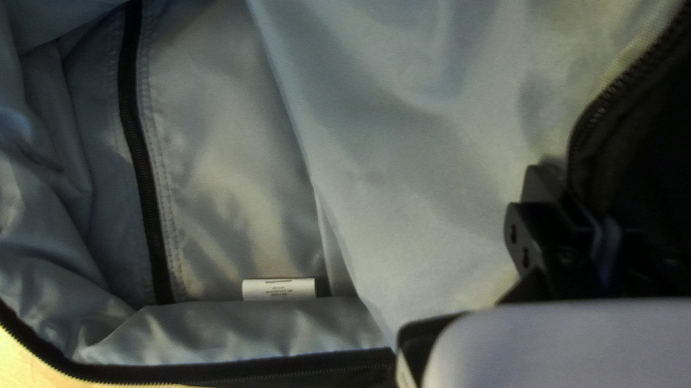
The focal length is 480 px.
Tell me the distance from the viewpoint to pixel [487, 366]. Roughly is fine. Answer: 71 millimetres
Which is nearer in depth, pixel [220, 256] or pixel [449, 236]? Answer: pixel [449, 236]
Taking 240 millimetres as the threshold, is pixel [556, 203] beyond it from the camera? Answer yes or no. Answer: no
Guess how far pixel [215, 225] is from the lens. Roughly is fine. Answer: 303 millimetres
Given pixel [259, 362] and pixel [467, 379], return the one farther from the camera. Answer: pixel [259, 362]
